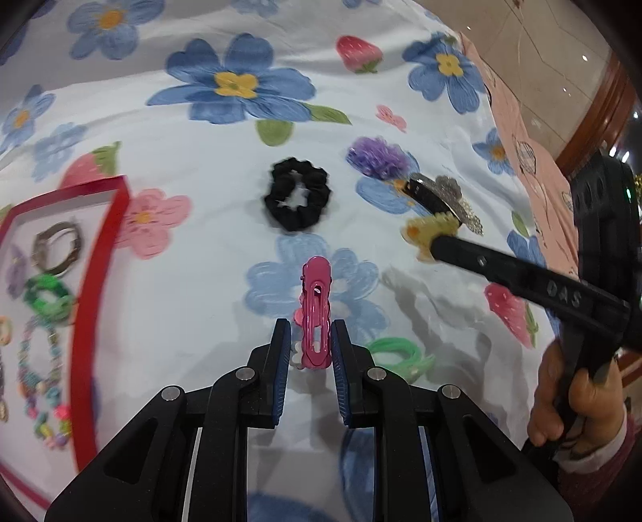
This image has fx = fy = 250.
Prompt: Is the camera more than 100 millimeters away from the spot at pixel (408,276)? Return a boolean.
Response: true

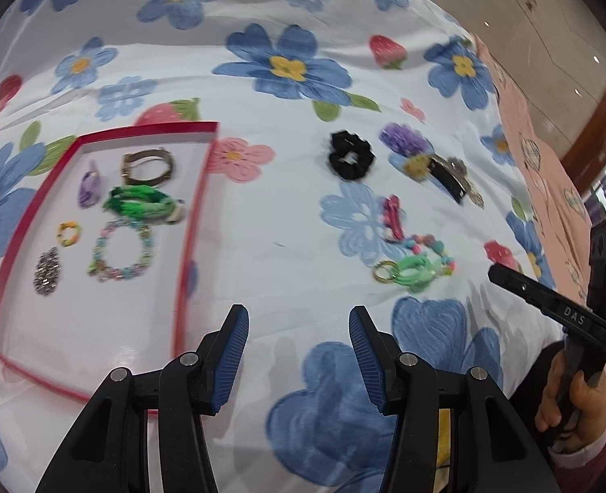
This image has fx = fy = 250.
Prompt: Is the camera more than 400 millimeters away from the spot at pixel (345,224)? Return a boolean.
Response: false

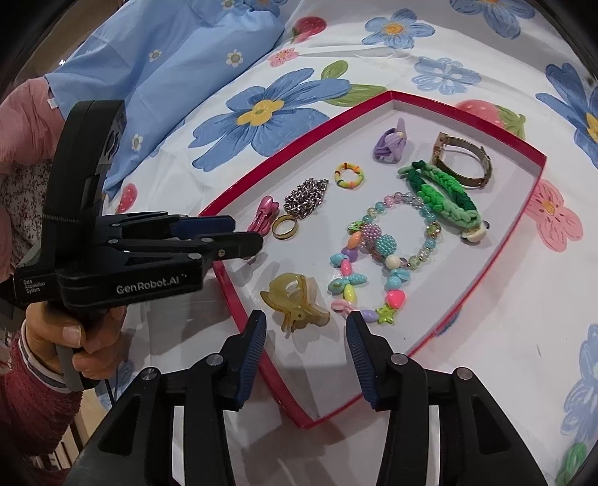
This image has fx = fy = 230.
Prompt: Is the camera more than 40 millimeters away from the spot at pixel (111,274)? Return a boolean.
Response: true

